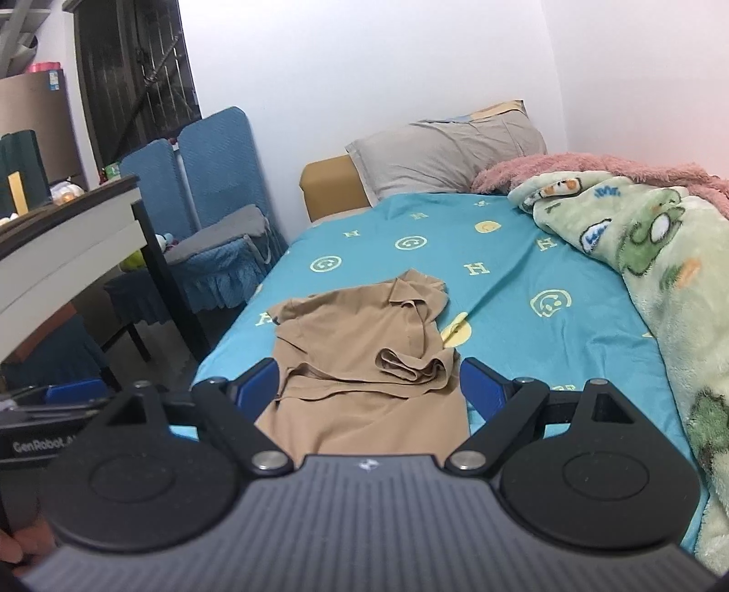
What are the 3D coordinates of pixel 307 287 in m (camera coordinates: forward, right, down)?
(0.692, -0.130, 0.009)

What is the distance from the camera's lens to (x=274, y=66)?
3.748 ft

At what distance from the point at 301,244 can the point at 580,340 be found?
75.9 cm

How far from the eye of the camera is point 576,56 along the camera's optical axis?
2.788 feet

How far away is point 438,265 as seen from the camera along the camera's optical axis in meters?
0.653

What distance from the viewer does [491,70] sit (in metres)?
1.076

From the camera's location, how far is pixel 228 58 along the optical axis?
44.38 inches

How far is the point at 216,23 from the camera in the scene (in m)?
1.042

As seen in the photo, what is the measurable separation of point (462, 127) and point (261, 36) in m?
0.913

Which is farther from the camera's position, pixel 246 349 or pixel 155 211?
pixel 155 211

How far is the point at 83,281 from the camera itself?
55.5 centimetres

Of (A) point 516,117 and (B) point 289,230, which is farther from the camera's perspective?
(B) point 289,230

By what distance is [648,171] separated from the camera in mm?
487

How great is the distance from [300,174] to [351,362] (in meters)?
1.113

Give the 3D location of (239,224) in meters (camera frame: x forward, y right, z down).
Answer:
(1.218, -0.503, -0.224)

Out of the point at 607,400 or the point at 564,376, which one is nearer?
the point at 607,400

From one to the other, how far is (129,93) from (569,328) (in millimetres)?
2101

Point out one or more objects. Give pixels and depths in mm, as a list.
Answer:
- green blanket (661, 273): 327 mm
